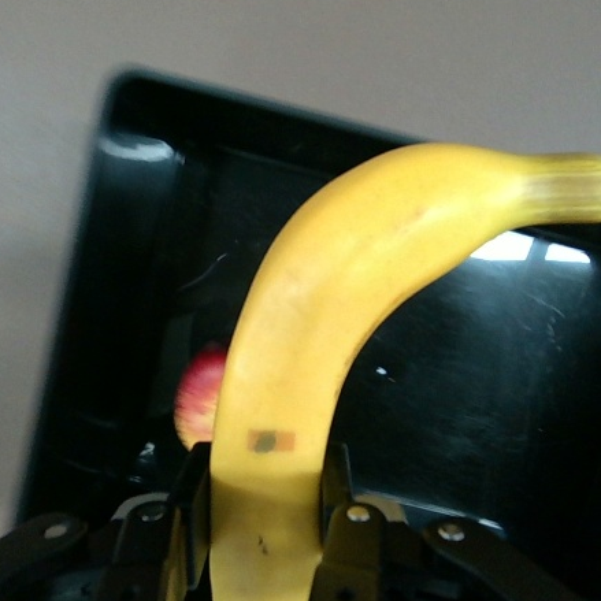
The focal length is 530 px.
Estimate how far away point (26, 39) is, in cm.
31.8
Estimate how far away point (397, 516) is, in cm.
28.9
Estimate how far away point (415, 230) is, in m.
0.131
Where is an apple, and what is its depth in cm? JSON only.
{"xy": [197, 392], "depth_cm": 26.4}
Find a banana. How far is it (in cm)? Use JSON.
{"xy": [404, 216], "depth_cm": 13.0}
